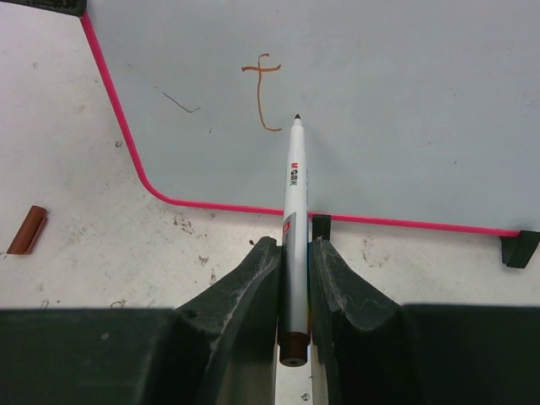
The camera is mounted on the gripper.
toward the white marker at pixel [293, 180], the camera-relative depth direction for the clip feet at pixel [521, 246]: closer
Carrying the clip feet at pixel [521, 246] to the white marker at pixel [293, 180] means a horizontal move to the left in the frame.
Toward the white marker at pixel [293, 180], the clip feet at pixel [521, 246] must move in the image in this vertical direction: up.
